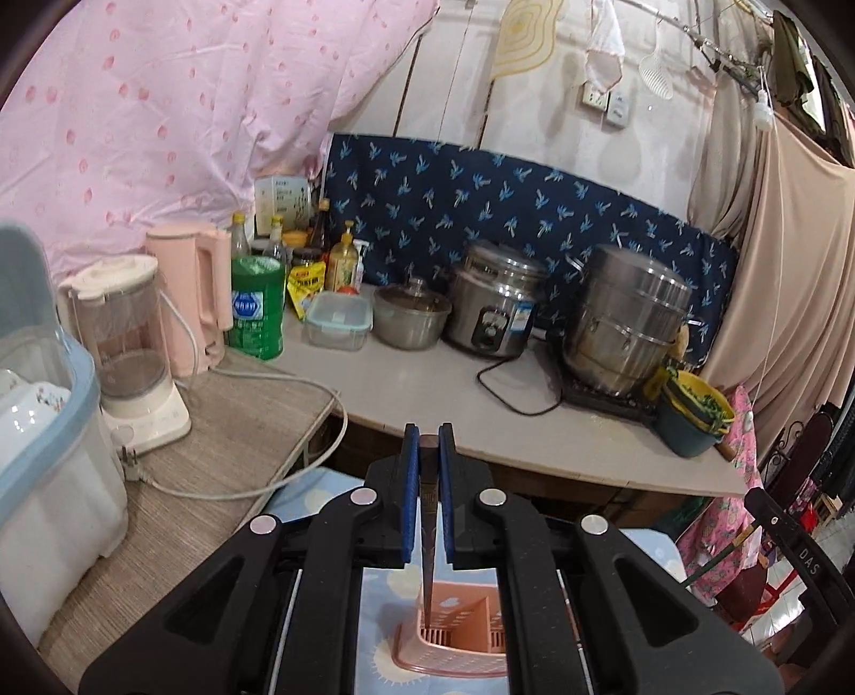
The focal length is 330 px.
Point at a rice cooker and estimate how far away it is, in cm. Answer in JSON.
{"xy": [497, 285], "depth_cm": 72.5}
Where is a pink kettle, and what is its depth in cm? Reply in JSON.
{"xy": [191, 252], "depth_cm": 37.6}
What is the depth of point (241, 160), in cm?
59.0
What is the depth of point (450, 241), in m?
0.981
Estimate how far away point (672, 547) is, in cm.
38.7
